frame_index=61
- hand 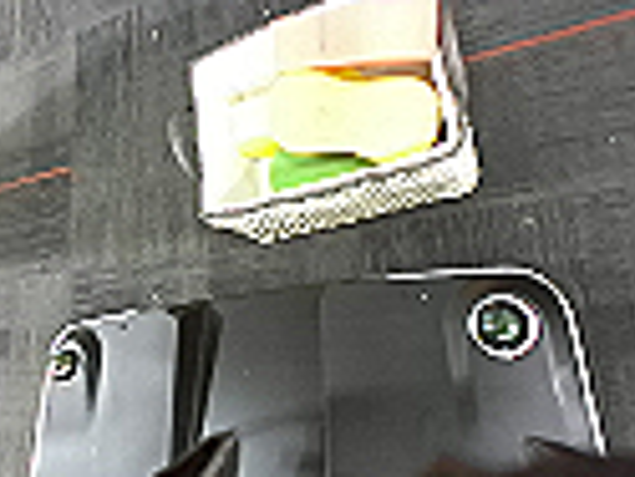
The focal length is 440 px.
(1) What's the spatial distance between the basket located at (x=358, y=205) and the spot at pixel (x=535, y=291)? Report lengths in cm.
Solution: 31.6 cm
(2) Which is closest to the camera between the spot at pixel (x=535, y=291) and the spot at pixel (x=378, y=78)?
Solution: The spot at pixel (x=535, y=291)
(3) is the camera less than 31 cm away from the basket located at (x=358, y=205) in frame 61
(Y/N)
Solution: N
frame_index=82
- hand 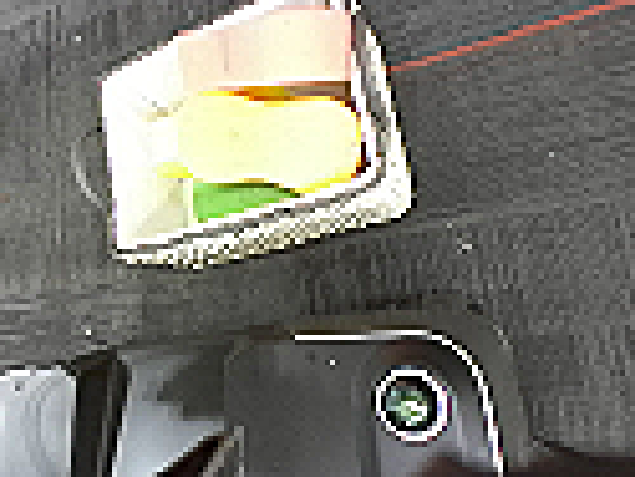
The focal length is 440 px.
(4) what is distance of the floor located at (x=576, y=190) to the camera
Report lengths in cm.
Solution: 56.1 cm
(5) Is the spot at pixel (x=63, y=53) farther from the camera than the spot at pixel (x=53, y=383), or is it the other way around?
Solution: The spot at pixel (x=63, y=53)
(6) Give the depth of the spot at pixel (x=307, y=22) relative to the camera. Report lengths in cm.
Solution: 41.8 cm
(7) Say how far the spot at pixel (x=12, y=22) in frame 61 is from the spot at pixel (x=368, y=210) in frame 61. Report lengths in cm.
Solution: 123.6 cm
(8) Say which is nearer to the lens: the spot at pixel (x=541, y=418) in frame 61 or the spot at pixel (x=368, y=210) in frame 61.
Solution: The spot at pixel (x=541, y=418) in frame 61
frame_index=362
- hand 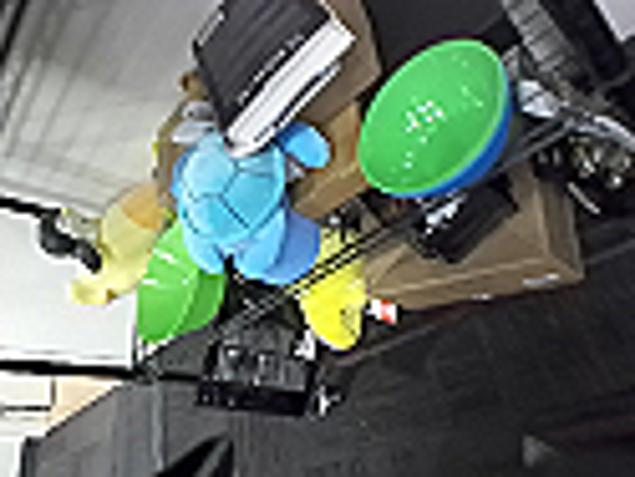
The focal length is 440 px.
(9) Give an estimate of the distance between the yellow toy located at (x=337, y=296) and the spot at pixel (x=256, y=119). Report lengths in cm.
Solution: 51.1 cm
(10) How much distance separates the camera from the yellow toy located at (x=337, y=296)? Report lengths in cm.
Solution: 90.0 cm
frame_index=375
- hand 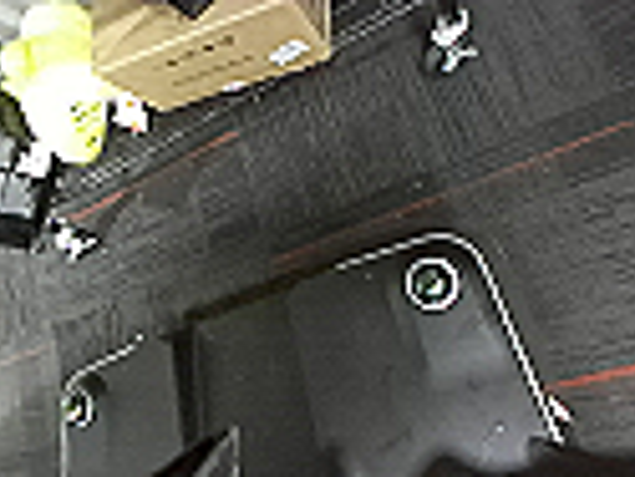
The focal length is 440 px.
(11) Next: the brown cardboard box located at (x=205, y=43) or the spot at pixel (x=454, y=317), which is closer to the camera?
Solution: The spot at pixel (x=454, y=317)
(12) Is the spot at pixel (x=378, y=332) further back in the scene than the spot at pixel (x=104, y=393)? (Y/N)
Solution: N
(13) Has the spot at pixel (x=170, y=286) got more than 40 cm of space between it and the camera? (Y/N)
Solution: Y
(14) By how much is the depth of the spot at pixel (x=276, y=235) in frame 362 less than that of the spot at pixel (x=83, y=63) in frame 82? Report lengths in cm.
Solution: 36.6 cm
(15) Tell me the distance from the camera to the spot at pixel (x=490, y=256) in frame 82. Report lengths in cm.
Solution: 58.8 cm
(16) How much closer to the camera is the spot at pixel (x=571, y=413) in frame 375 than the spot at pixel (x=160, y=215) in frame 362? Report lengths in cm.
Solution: 23.3 cm
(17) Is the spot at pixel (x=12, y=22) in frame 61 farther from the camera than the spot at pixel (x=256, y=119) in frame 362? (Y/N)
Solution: Y
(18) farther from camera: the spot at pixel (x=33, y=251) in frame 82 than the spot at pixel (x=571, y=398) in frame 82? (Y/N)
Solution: Y
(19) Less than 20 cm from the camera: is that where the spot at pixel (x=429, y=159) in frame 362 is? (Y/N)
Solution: N
